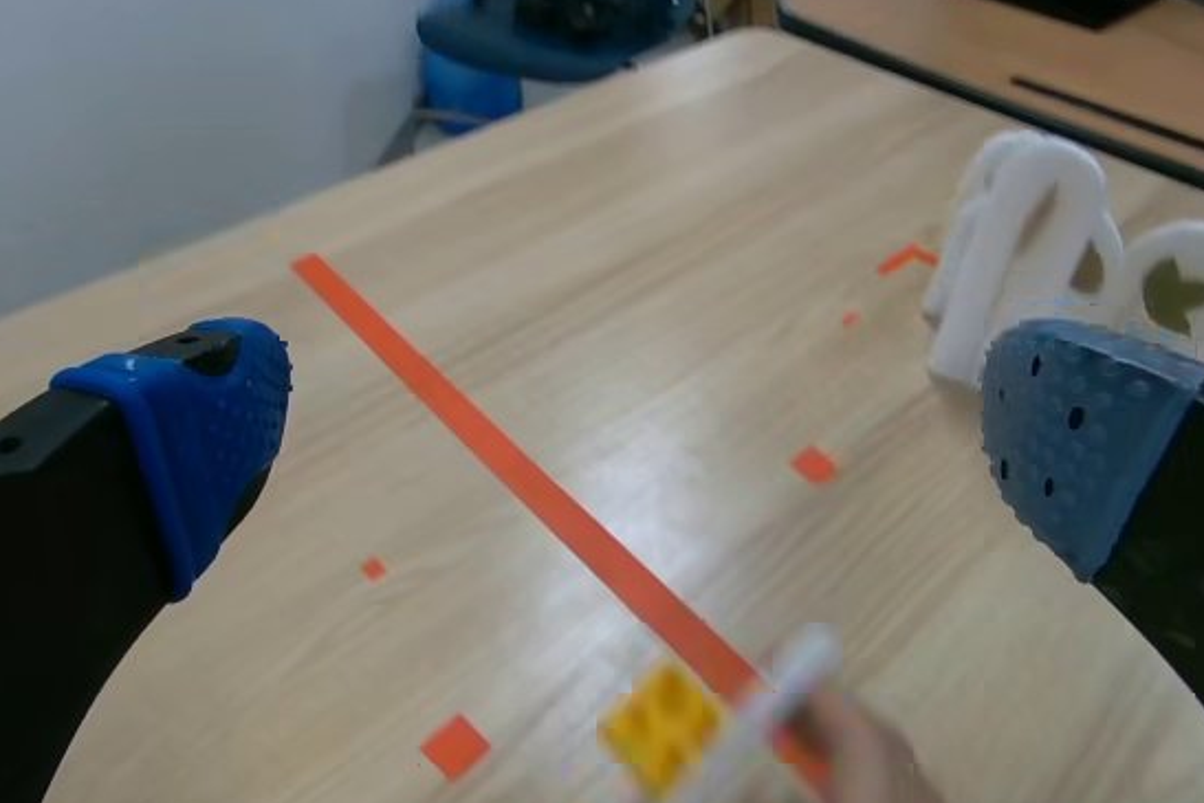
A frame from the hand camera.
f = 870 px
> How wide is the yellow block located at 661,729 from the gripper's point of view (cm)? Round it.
4
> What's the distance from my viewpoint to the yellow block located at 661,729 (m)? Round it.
0.33
